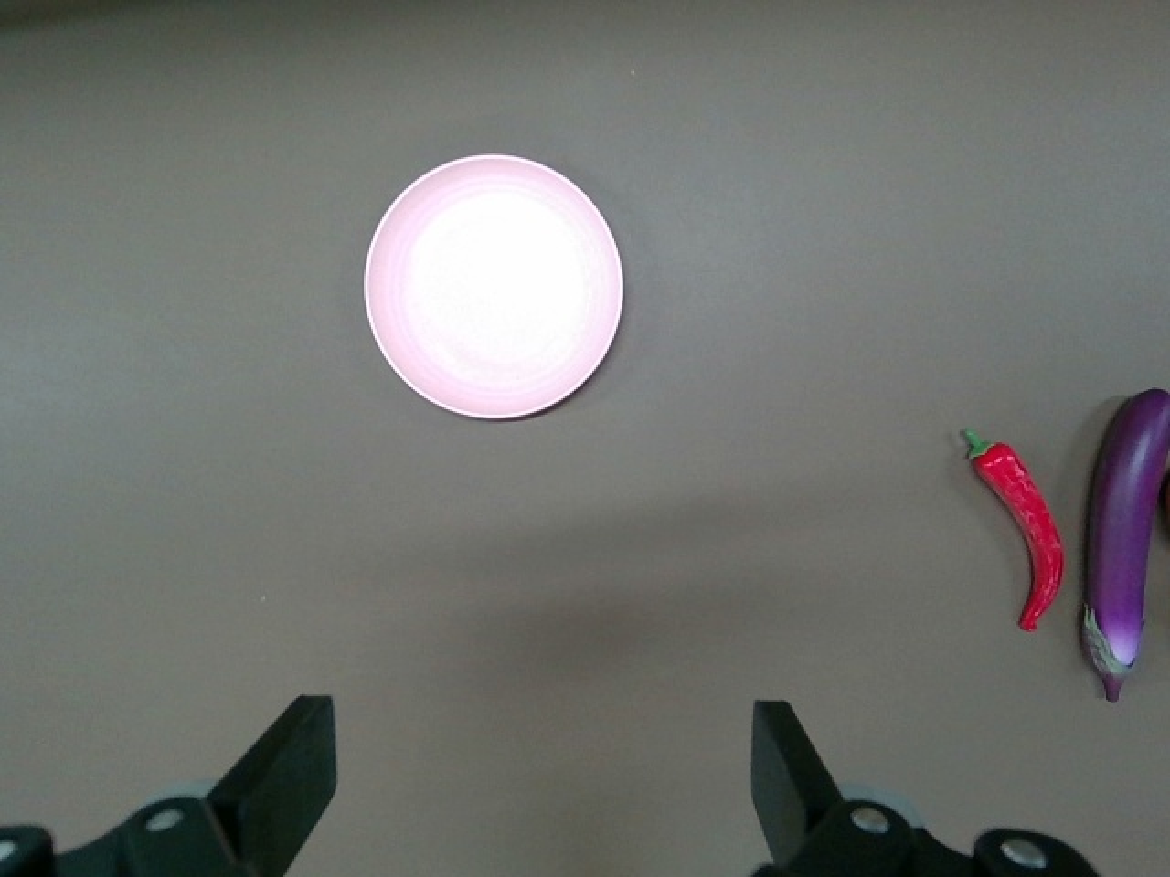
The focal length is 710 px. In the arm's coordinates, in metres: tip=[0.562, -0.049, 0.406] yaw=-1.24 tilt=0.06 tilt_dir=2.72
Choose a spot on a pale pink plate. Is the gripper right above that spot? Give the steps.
Pale pink plate: pixel (494, 265)
Spot straight below the gripper: (600, 455)
Gap right in the picture ≈ -0.079 m
Gap up in the picture ≈ 0.151 m
Picture right, in the arm's axes = (cos(yaw), sin(yaw)) = (cos(-1.24), sin(-1.24)) = (0.325, -0.946)
Picture up, in the arm's axes = (-sin(yaw), cos(yaw)) = (0.946, 0.325)
Move = gap right · picture right + gap up · picture up = -0.079 · (0.325, -0.946) + 0.151 · (0.946, 0.325) = (0.117, 0.124) m
Goal = tip + move = (0.562, -0.049) + (0.117, 0.124) = (0.679, 0.075) m
Distance to move = √(0.117² + 0.124²) = 0.170 m
Lined up (within 0.02 m)? 0.170 ≥ 0.02, so no
